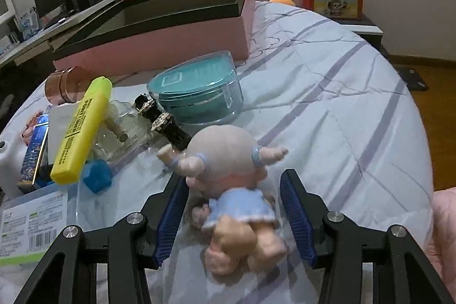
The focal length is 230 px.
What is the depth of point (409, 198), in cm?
9.1
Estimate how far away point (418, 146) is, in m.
0.113
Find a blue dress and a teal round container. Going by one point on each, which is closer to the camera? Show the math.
Blue dress: pixel (242, 205), depth ≈ 8.6 cm
Teal round container: pixel (197, 90), depth ≈ 14.3 cm
Depths: 8.6 < 14.3
Closer to the camera: blue dress
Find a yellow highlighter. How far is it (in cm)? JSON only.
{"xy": [81, 131], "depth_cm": 11.7}
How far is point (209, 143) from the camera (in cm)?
9.7
